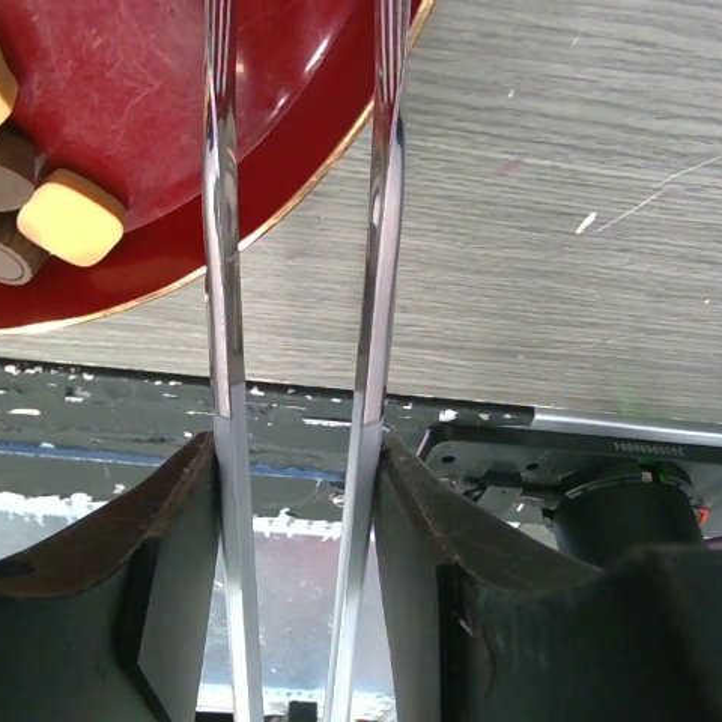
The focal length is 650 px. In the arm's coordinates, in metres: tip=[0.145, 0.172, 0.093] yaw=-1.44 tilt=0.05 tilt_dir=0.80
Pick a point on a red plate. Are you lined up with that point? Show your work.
Red plate: pixel (106, 60)
Where the gripper would land: (307, 222)
Gap right in the picture ≈ -0.051 m
Gap up in the picture ≈ 0.053 m
Picture right, in the arm's axes = (cos(yaw), sin(yaw)) = (cos(-1.44), sin(-1.44)) = (0.130, -0.991)
Picture up, in the arm's axes = (-sin(yaw), cos(yaw)) = (0.991, 0.130)
Move = gap right × picture right + gap up × picture up = -0.051 × (0.130, -0.991) + 0.053 × (0.991, 0.130) = (0.046, 0.057) m
New position = tip + move = (0.145, 0.172) + (0.046, 0.057) = (0.191, 0.229) m
Length of the move = √(0.046² + 0.057²) = 0.073 m
Lined up (within 0.02 m)? 0.073 ≥ 0.02, so no
